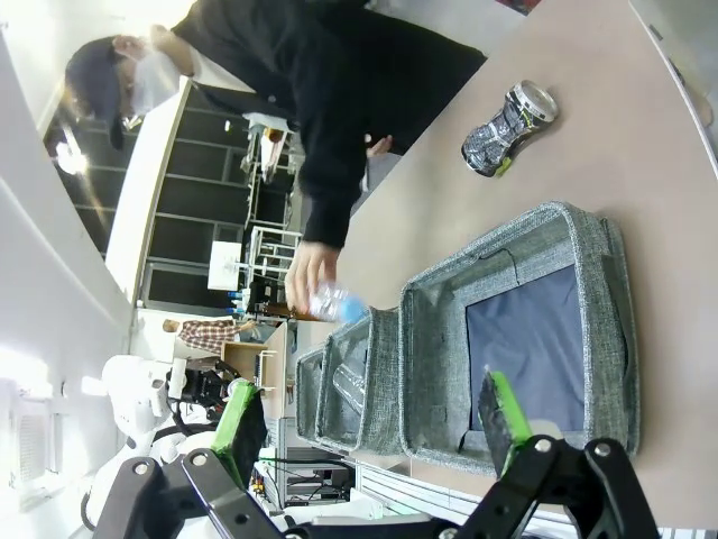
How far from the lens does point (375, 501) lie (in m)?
0.997

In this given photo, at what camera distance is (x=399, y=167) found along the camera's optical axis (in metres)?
0.797

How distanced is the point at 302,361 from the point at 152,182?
508.6 centimetres

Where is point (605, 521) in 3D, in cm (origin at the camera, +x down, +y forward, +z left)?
(5.8, 7.2, -5.8)

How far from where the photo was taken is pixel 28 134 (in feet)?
6.327

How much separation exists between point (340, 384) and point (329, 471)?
79.12 inches

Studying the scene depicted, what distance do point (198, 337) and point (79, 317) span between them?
1524 millimetres

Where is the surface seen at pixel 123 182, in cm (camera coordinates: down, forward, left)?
(-135.8, 498.1, 333.6)

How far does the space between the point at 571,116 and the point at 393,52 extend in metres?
0.387

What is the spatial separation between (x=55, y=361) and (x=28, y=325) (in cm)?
56.8

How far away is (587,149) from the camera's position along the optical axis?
0.355m

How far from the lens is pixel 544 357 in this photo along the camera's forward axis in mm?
383

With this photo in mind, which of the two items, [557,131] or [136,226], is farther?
[136,226]

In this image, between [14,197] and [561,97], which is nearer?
[561,97]

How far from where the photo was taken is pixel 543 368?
1.253ft

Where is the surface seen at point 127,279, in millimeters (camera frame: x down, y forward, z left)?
(5, 4976, 3199)

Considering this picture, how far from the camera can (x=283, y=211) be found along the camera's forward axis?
5.495m

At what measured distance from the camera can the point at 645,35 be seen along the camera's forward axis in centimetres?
27.0

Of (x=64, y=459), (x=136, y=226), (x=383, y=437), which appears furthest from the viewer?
(x=136, y=226)

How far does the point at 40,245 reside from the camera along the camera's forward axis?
235.8cm

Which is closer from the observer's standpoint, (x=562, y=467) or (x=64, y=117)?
(x=562, y=467)

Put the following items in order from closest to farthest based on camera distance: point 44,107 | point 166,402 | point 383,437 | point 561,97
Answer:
point 561,97 → point 383,437 → point 166,402 → point 44,107

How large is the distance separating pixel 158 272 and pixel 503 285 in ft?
18.928
